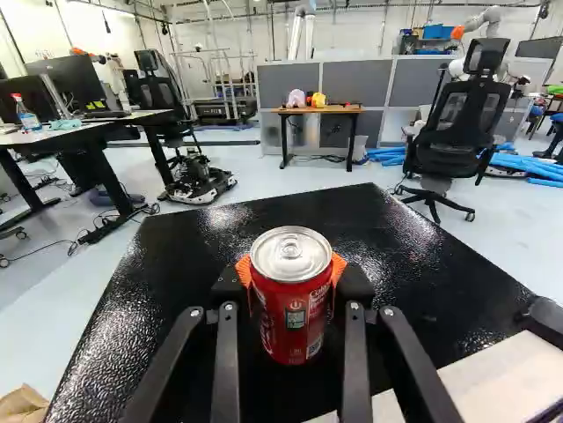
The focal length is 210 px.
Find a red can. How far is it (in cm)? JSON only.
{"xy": [290, 256], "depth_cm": 13.7}
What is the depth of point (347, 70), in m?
2.531
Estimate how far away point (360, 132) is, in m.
2.915
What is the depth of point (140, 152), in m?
3.698
